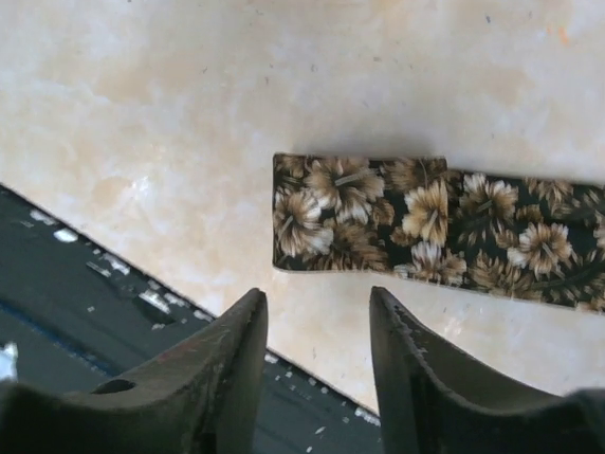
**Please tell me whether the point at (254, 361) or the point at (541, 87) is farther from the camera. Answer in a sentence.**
Looking at the point at (254, 361) and the point at (541, 87), the one further back is the point at (541, 87).

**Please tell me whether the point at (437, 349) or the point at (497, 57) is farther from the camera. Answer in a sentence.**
Looking at the point at (437, 349) and the point at (497, 57), the one further back is the point at (497, 57).

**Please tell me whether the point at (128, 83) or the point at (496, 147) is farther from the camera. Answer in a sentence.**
Looking at the point at (128, 83) and the point at (496, 147), the one further back is the point at (128, 83).

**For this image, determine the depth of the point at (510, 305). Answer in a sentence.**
In camera coordinates, the point at (510, 305) has a depth of 20.9 centimeters.

